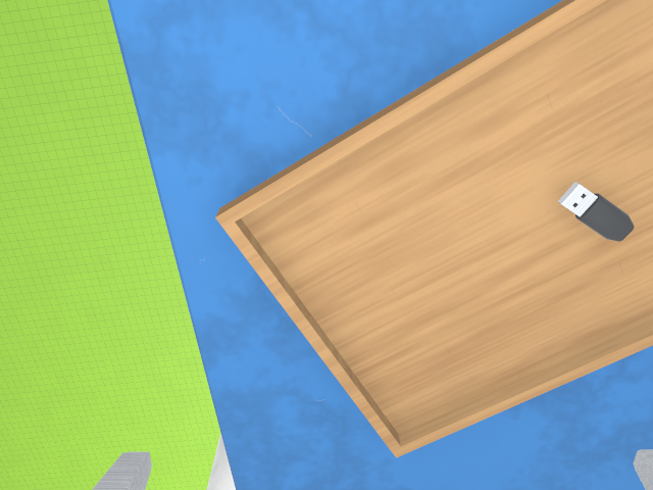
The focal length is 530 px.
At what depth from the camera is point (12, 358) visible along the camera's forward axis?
49.40 inches

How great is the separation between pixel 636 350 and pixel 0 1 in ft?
3.612

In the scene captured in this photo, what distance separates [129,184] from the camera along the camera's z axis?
3.521 feet

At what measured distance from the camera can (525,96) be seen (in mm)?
232

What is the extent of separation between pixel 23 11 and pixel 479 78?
3.262 ft

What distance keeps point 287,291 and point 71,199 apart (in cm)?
97.3

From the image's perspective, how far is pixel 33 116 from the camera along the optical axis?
1.017 metres

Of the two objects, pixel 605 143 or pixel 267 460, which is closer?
pixel 605 143

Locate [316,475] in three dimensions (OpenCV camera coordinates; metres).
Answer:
(-0.006, 0.145, 0.332)

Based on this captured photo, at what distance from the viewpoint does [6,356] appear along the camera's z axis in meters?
1.252

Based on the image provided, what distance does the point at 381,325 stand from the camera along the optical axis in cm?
28.2

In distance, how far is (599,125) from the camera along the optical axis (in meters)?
0.237

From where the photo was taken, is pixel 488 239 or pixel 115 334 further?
pixel 115 334

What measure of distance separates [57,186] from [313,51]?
39.66 inches

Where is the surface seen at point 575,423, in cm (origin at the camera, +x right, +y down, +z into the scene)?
(14.9, 10.6, 31.4)

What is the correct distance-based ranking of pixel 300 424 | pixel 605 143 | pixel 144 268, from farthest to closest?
1. pixel 144 268
2. pixel 300 424
3. pixel 605 143

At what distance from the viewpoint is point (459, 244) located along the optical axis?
26.2 centimetres
